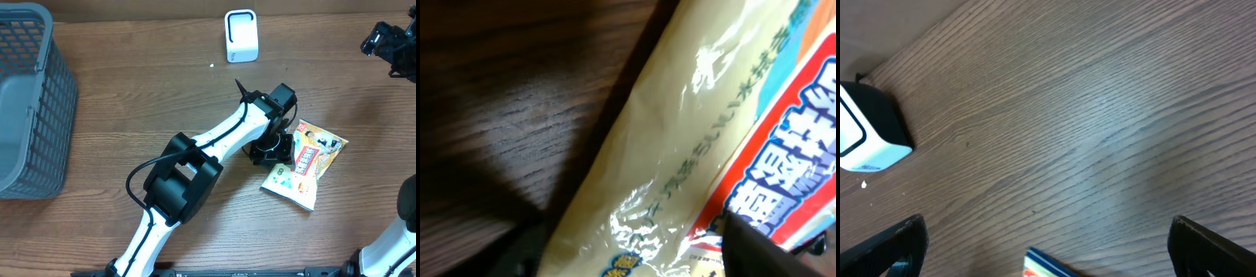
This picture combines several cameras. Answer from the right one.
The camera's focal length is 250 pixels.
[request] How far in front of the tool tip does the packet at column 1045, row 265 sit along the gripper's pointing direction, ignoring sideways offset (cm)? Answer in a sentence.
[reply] Counting only the direction the gripper points, the packet at column 1045, row 265 is ahead of the jaw tips by 14.6 cm.
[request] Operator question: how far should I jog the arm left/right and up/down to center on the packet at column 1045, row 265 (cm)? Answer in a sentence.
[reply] Pointing the fingers straight at the packet at column 1045, row 265 calls for a shift of 0.3 cm left and 20.6 cm down.
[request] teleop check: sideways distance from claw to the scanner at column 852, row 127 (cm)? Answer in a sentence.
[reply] The left/right displacement of the scanner at column 852, row 127 relative to the tool tip is 26.0 cm left.
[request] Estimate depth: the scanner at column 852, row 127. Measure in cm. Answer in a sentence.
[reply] The scanner at column 852, row 127 is at a depth of 33.0 cm.
